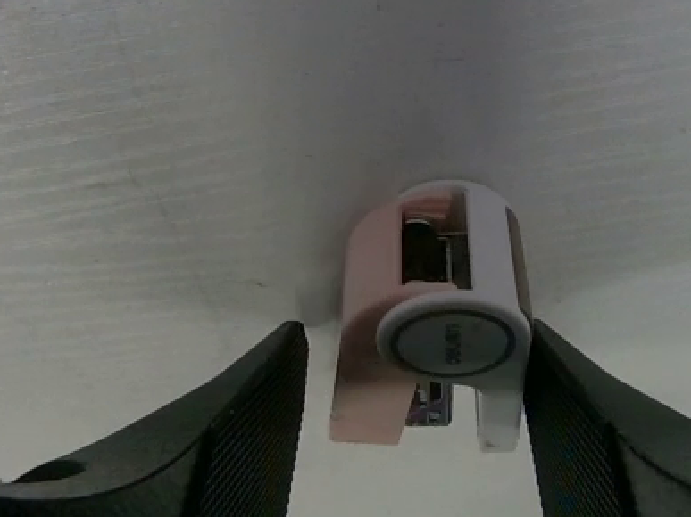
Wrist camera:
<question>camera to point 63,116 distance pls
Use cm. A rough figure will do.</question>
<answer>11 centimeters</answer>
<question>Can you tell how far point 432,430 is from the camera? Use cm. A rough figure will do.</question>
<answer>20 centimeters</answer>
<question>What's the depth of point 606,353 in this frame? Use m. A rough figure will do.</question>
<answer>0.17 meters</answer>
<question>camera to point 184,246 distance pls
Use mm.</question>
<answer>138 millimeters</answer>
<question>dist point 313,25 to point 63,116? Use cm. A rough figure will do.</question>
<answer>4 centimeters</answer>
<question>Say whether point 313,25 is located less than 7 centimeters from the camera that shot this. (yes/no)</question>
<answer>No</answer>
